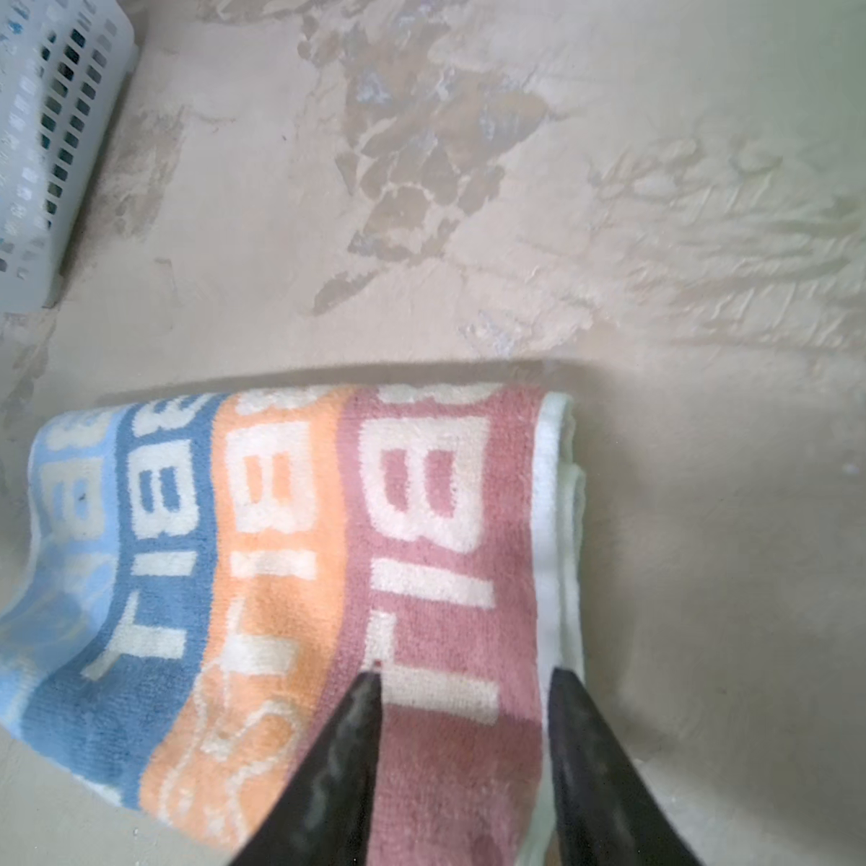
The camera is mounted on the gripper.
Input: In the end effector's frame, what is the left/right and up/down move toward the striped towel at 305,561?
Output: Left 5.2 centimeters, down 2.4 centimeters
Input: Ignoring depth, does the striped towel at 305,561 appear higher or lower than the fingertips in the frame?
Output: Higher
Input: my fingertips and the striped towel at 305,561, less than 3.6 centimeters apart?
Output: No
